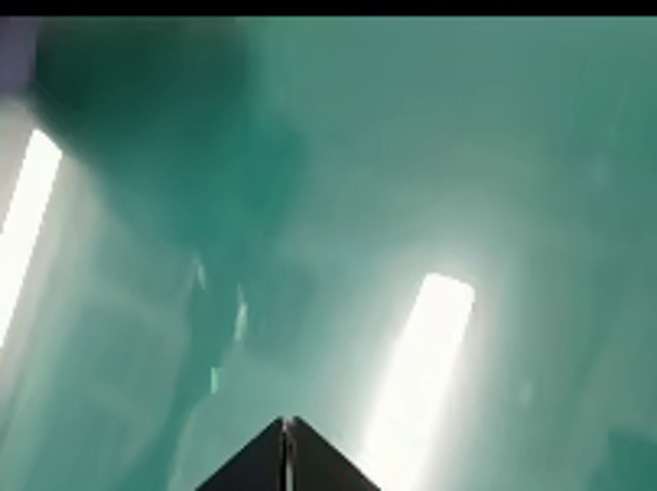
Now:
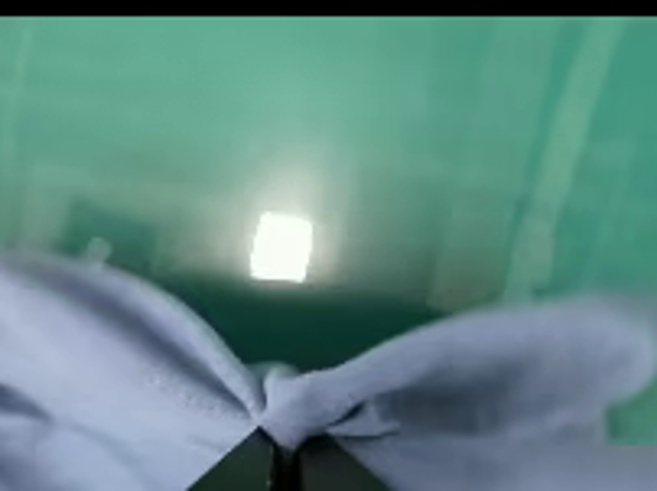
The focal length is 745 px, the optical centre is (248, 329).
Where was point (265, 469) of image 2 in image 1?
on the gripper
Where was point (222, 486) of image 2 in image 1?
on the gripper
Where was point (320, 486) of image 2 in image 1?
on the gripper
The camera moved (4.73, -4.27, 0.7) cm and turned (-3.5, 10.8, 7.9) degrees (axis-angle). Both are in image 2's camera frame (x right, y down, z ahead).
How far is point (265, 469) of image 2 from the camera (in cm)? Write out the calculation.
Same point in image 1: it moves with the camera, so can't triangulate
Depth by eye: about 13.6 cm
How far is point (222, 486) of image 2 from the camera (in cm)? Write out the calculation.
Same point in image 1: it moves with the camera, so can't triangulate
Depth by eye: about 12.8 cm
